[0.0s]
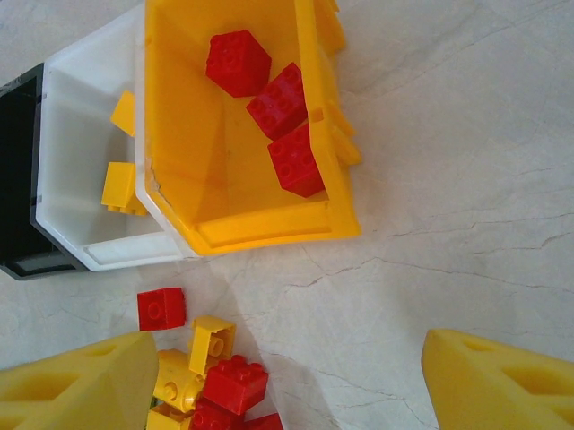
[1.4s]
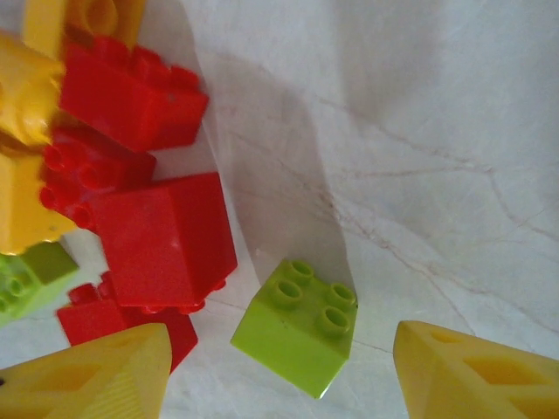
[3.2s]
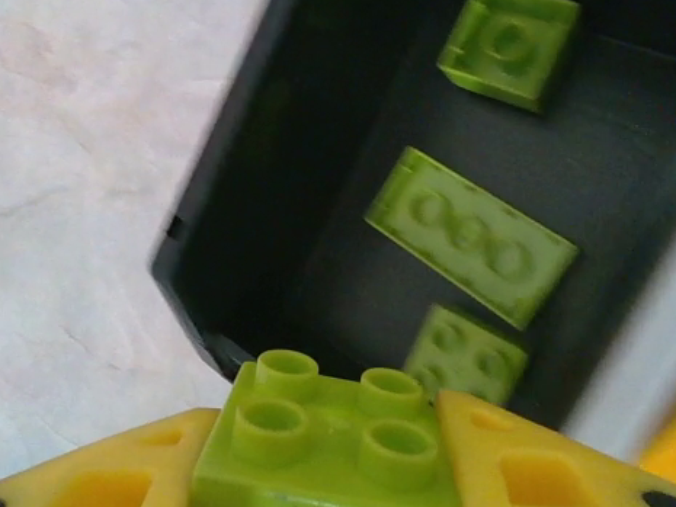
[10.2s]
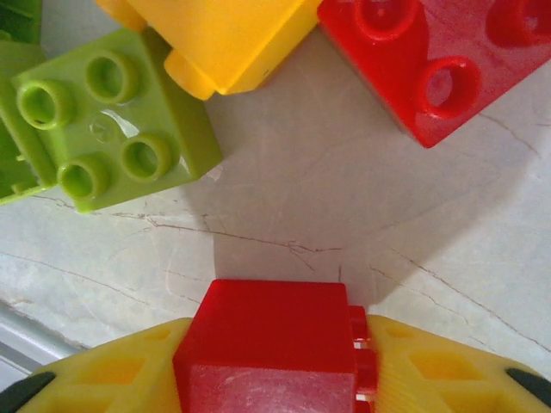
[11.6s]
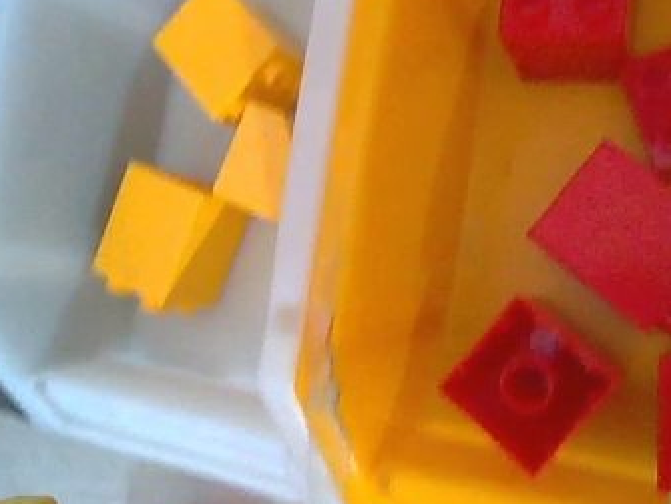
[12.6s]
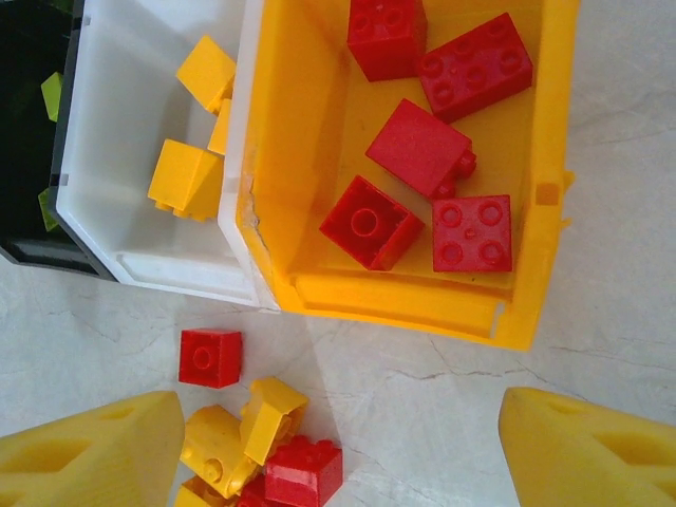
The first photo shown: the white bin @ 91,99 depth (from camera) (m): 0.317
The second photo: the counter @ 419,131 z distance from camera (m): 0.102
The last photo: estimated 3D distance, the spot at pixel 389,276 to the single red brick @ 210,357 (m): 0.122
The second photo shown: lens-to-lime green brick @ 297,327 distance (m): 0.096
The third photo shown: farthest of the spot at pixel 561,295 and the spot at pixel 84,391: spot at pixel 84,391
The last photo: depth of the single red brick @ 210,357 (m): 0.245
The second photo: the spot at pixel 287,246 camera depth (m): 0.125
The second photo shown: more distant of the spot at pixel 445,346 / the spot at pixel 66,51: spot at pixel 66,51
